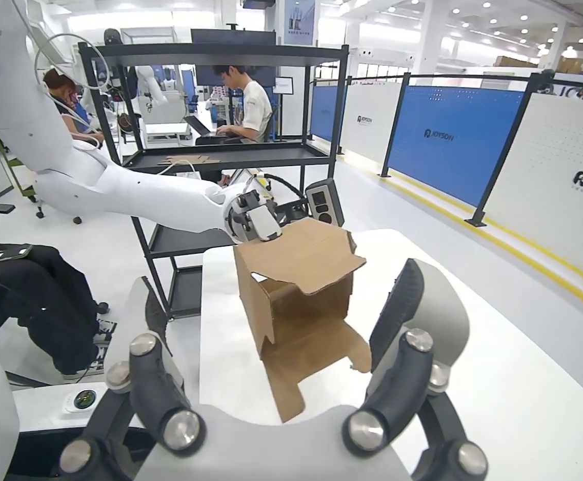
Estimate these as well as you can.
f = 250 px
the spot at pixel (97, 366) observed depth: 0.823 meters.
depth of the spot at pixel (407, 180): 2.950 meters.
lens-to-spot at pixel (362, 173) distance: 3.188 meters.
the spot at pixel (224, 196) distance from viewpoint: 0.408 meters.
